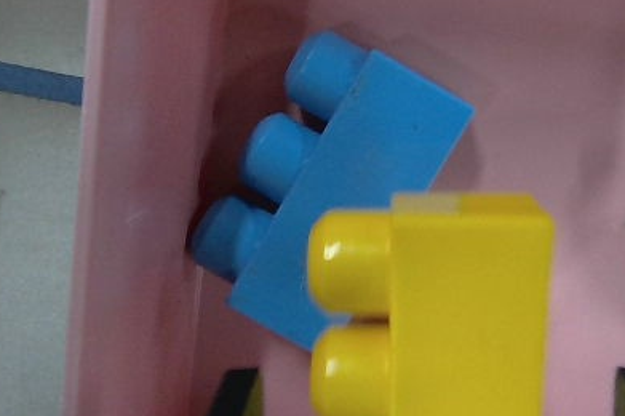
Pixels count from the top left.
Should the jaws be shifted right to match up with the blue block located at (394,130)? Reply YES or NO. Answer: NO
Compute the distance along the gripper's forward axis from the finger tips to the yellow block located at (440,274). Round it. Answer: The yellow block located at (440,274) is 1 centimeter ahead.
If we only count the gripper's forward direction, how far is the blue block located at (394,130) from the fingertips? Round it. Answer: About 8 centimeters, forward only.
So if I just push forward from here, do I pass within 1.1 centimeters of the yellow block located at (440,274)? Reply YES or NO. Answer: NO
